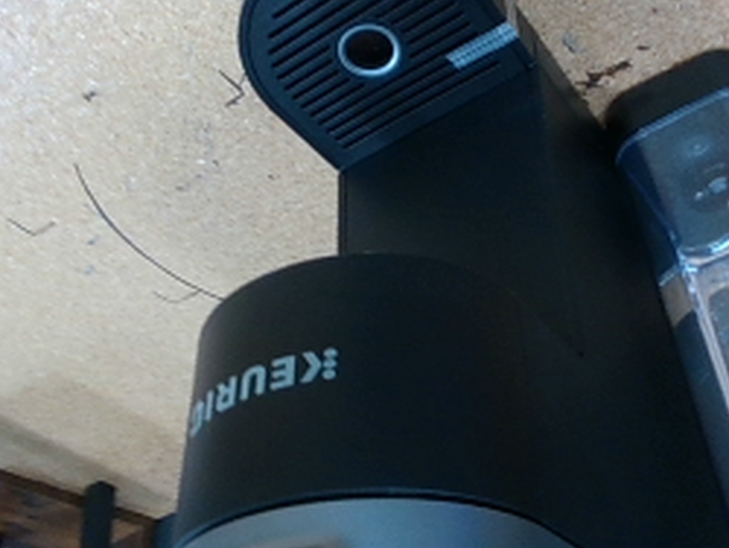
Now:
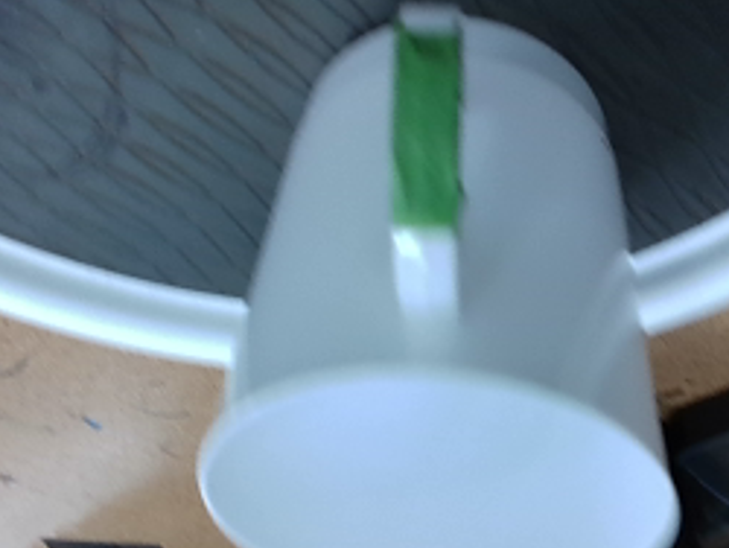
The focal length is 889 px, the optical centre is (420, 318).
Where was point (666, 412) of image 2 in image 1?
[605, 100]
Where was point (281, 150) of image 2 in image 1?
out of view
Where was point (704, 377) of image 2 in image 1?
[659, 39]
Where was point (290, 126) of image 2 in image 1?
out of view
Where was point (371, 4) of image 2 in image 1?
out of view
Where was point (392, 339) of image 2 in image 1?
out of view
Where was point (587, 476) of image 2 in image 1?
out of view
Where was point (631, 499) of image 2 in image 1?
out of view
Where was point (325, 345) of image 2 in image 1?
out of view
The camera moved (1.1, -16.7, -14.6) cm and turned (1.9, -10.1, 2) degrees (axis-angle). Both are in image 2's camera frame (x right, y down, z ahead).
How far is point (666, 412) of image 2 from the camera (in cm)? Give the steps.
Same point in image 1: (605, 100)
Lens distortion: small
With the camera's turn undone = (605, 100) rotated by (-1.9, 10.1, -2) degrees = (767, 111)
Parallax in y = 111 - 412 = -301 px
Pixels from centre = 111 - 318 = -207 px
Depth = (focal length * move down - pixels from centre * move ahead) / parallax = (889 * (-16.7) - (-207) * (-14.6)) / (-301) = (-14846.3 - 3022.2) / (-301) = -17868.5 / (-301) = 59.4 cm
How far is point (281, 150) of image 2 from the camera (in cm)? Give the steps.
Same point in image 1: out of view, so can't triangulate
Depth by eye: about 19.3 cm
